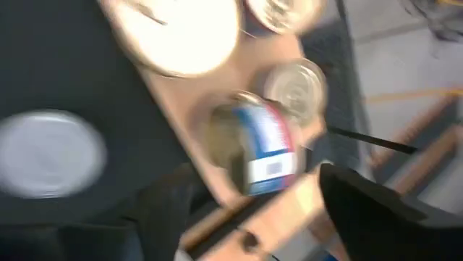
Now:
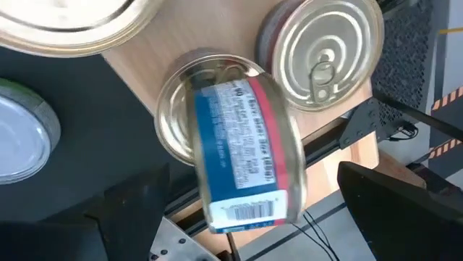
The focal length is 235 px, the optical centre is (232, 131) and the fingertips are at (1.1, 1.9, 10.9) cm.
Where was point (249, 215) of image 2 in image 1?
[273, 171]
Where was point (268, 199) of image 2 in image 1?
[283, 159]
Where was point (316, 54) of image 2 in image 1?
[291, 96]
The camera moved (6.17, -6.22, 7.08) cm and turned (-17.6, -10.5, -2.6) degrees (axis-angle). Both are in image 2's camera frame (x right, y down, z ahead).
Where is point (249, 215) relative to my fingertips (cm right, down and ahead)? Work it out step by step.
Match in image 1: (273, 171)
Lens distortion: small
Without the rotation = (273, 171) rotated by (17.6, 10.5, 2.6) degrees = (319, 101)
Parallax in y = 101 − 215 = -114 px
Pixels from centre = 101 − 131 = -30 px
Depth = (focal length × move down − pixels from centre × move ahead) ÷ parallax = (235 × (-6.22) − (-30) × 7.08) ÷ (-114) = (-1461.7 − (-212.4)) ÷ (-114) = -1249.3 ÷ (-114) = 11.0 cm
Right of the camera = (x − centre x) × depth ÷ focal length = (249 − 232) × 11.0 ÷ 235 = 0.8 cm
Down from the camera = (y − centre y) × depth ÷ focal length = (215 − 131) × 11.0 ÷ 235 = 3.9 cm
From the fingertips = (right, down, depth) − fingertips = (0.8, 3.9, 11.0) − (1.1, 1.9, 10.9) = (-0.3, 2.0, 0.1) cm
Between the fingers? no
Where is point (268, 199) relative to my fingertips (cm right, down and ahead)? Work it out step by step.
Match in image 1: (283, 159)
Lens distortion: small
Without the rotation = (283, 159) rotated by (17.6, 10.5, 2.6) degrees = (332, 89)
Parallax in y = 89 − 199 = -110 px
Pixels from centre = 89 − 131 = -42 px
Depth = (focal length × move down − pixels from centre × move ahead) ÷ parallax = (235 × (-6.22) − (-42) × 7.08) ÷ (-110) = (-1461.7 − (-297.36)) ÷ (-110) = -1164.34 ÷ (-110) = 10.6 cm
Right of the camera = (x − centre x) × depth ÷ focal length = (268 − 232) × 10.6 ÷ 235 = 1.6 cm
Down from the camera = (y − centre y) × depth ÷ focal length = (199 − 131) × 10.6 ÷ 235 = 3.1 cm
From the fingertips = (right, down, depth) − fingertips = (1.6, 3.1, 10.6) − (1.1, 1.9, 10.9) = (0.5, 1.2, -0.3) cm
Between the fingers? yes
